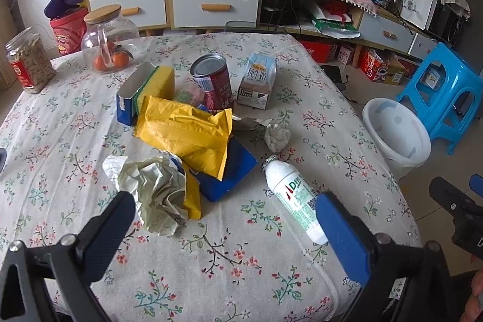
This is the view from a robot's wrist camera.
Q1. Quick one: depth of the yellow snack bag? Roughly is fine. Write numbers in words.
A1. Twenty-three centimetres

Q2. Measure the width of the milk carton from the image. Roughly is fine. Write numbers in words.
A2. Five centimetres

Q3. The red can or the blue wrapper, farther from camera?
A3. The red can

Q4. Of the milk carton and the small tissue wad, which lies nearer to the camera?
A4. The small tissue wad

Q5. How far is the crumpled paper ball from where the picture was taken? Roughly is fine. Write numbers in words.
A5. Twenty-one centimetres

Q6. Camera distance of the floral cloth? Roughly is fine. Write numbers in words.
A6. Twenty-nine centimetres

